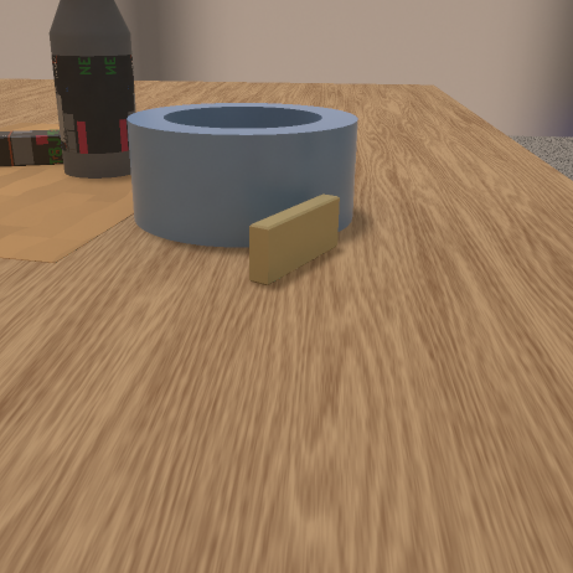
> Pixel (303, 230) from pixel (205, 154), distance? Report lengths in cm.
5
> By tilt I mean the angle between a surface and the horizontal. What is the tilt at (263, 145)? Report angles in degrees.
90
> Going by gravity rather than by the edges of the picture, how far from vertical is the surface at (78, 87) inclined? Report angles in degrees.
0
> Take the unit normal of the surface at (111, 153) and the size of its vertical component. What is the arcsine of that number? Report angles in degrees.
1
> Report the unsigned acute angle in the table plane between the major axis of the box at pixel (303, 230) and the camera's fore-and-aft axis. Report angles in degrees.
31
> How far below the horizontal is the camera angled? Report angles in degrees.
22
